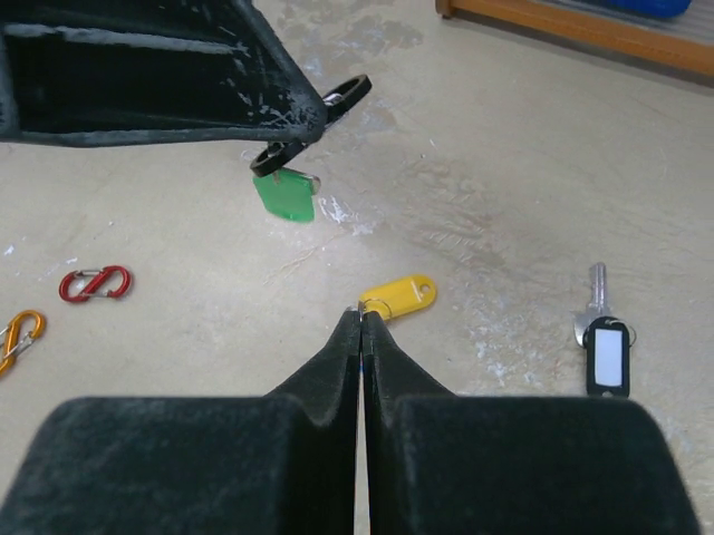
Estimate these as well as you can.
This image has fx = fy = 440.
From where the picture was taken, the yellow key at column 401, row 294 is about 10.4 in away.
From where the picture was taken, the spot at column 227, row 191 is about 12.3 in away.
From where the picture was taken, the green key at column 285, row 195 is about 5.9 in away.
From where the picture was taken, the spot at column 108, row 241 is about 12.2 in away.
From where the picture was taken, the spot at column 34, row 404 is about 10.8 in away.
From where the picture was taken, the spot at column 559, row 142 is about 11.6 in away.
